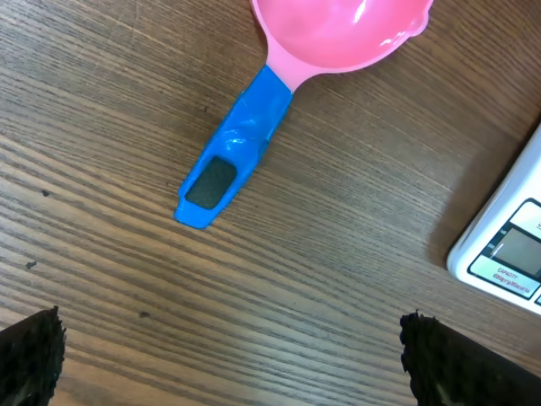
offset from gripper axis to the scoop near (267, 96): right 0.012m, then up 0.046m
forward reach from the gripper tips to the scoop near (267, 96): 0.082m
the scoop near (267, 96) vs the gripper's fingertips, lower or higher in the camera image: higher
